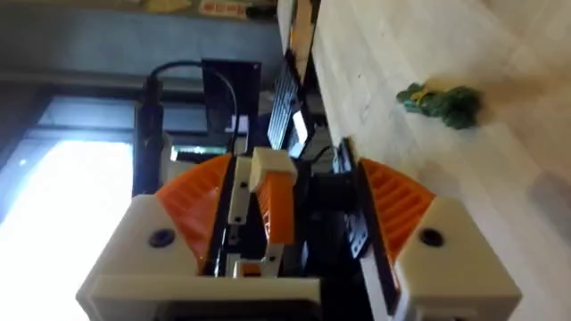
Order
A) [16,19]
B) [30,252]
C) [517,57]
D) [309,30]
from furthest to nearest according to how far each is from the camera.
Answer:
[16,19] → [30,252] → [309,30] → [517,57]

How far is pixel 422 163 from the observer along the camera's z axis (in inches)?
13.85

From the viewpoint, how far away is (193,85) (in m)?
3.860

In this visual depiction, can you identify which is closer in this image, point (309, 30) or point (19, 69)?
point (309, 30)

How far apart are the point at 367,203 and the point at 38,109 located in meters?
3.939

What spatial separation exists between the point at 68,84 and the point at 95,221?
1637 millimetres

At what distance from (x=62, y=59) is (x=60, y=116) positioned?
0.583 m

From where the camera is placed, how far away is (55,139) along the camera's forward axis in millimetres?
3128

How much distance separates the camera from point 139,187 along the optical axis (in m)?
0.387

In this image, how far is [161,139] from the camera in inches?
14.99

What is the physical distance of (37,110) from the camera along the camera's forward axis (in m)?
3.189

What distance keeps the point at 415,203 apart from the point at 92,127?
3.903m

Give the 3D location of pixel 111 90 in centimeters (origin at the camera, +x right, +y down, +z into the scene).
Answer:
(-192.9, -71.6, 355.2)

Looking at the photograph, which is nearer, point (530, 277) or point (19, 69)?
point (530, 277)

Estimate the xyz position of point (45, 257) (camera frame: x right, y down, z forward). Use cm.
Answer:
(-180.5, 74.8, 241.1)

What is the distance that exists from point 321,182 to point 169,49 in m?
3.460

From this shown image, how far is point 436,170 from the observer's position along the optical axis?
32.5 centimetres

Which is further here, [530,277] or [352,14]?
[352,14]

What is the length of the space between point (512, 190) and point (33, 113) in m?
3.945

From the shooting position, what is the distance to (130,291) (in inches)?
4.11

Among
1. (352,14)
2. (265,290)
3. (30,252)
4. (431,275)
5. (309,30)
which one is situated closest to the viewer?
(265,290)

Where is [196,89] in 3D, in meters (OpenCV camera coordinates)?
(-1.098, -0.790, 3.874)

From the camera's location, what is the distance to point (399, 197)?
0.656 ft
